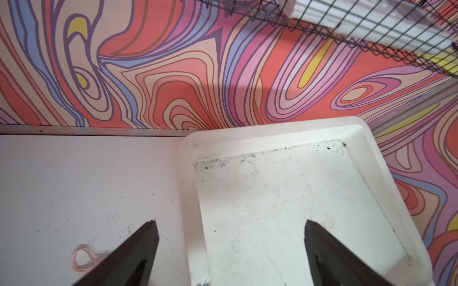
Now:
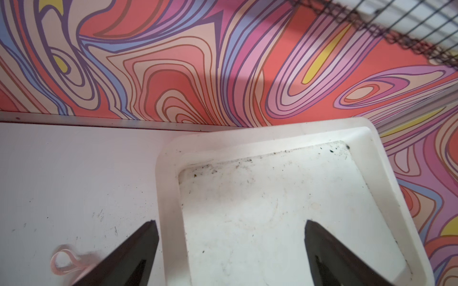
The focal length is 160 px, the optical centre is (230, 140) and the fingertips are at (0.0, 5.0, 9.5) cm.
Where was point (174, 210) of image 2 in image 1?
[192, 193]
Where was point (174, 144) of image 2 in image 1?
[189, 138]
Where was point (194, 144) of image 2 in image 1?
[206, 138]
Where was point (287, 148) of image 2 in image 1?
[287, 145]
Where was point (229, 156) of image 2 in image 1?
[235, 151]
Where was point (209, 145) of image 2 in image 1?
[218, 140]
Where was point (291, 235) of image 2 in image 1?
[292, 220]
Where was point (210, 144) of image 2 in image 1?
[219, 139]
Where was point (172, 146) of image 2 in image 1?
[188, 140]
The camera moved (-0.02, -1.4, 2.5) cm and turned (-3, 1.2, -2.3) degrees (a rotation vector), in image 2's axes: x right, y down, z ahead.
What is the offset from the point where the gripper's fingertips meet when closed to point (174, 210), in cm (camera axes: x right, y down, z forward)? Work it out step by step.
In image 1: (192, 193)
Lens distortion: small
Corrected for the turn = (192, 193) rotated by (3, -1.2, 2.3) degrees = (187, 183)
Shift in y = 183 - 210 = -27 px
Pixels from centre = 183 - 140 = 43 px
Depth = (focal length * move down - pixels from centre * move ahead) / shift = (160 * (-1.4) - 43 * 2.5) / (-27) = (-224 - 107.5) / (-27) = -331.5 / (-27) = 12.3 cm
Right of the camera ~ -4.2 cm
Down from the camera ~ 5.1 cm
Offset = (right, down, depth) - fingertips = (-4.2, 5.1, 12.3) - (0.0, 5.0, 9.5) = (-4.2, 0.1, 2.8) cm
Is that point where the fingertips would close? no
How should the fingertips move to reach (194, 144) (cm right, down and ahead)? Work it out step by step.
In image 1: (206, 138)
Lens distortion: small
Corrected for the turn = (206, 138) rotated by (3, -1.2, 2.3) degrees = (203, 129)
Shift in y = 129 - 144 = -15 px
Pixels from centre = 129 - 140 = -11 px
Depth = (focal length * move down - pixels from centre * move ahead) / shift = (160 * (-1.4) - (-11) * 2.5) / (-15) = (-224 - (-27.5)) / (-15) = -196.5 / (-15) = 13.1 cm
Right of the camera = (x - centre x) * depth / focal length = (194 - 230) * 13.1 / 160 = -2.9 cm
Down from the camera = (y - centre y) * depth / focal length = (144 - 140) * 13.1 / 160 = 0.3 cm
Offset = (right, down, depth) - fingertips = (-2.9, 0.3, 13.1) - (0.0, 5.0, 9.5) = (-2.9, -4.7, 3.6) cm
Is that point where the fingertips would close? no
